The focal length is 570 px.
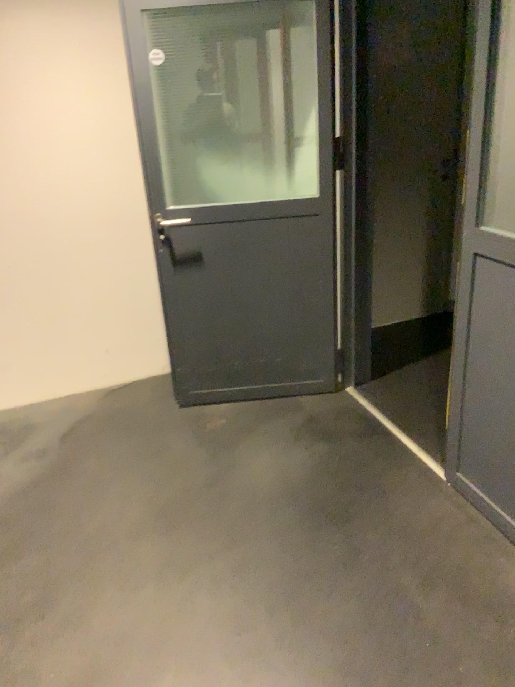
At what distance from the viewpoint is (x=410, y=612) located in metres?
1.77

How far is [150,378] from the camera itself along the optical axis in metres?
3.45

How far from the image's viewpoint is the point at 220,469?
8.33ft

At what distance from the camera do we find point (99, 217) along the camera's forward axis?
3.03m

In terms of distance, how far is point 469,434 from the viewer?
2092 mm

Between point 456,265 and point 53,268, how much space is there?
2.05m

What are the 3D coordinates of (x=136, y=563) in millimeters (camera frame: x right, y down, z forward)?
(-426, 811, 2043)

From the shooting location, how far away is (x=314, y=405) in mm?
3004

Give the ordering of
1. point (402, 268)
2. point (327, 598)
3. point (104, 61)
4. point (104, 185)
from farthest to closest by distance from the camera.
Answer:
point (402, 268)
point (104, 185)
point (104, 61)
point (327, 598)

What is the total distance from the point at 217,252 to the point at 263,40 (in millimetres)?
929

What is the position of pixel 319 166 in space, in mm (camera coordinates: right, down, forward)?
(287, -773, 2611)

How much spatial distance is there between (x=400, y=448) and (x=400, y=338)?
1253mm

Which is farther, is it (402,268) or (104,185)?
(402,268)

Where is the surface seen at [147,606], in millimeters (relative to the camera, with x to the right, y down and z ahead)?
(-354, 881, 1866)

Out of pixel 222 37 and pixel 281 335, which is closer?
pixel 222 37

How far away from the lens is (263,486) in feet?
7.89

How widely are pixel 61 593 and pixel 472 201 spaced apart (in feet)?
6.18

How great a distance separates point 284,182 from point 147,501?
60.4 inches

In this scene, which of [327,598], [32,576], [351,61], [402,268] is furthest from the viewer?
[402,268]

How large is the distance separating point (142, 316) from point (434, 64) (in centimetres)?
227

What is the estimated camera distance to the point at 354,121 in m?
2.63

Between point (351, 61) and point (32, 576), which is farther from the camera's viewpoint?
point (351, 61)

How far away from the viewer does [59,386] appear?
326cm
